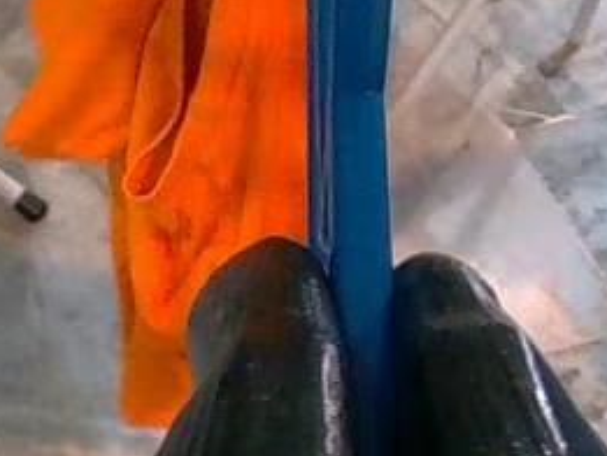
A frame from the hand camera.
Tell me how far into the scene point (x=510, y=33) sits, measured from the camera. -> 129.8 centimetres
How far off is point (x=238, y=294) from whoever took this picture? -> 8.3 centimetres
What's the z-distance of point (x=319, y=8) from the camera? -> 9.0 centimetres
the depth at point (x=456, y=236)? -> 106.9 centimetres
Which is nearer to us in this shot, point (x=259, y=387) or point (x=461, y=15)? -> Point (x=259, y=387)
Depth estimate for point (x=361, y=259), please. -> 8.6 centimetres
